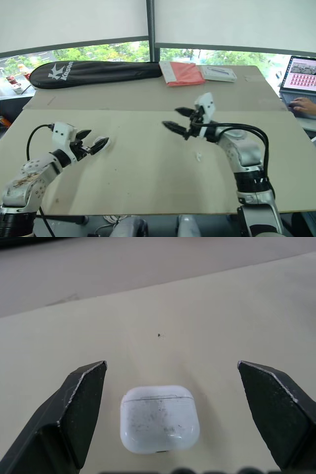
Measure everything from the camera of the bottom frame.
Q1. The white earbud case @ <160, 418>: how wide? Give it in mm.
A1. Roughly 52 mm.

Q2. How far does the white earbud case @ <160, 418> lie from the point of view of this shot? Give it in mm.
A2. 129 mm or so.

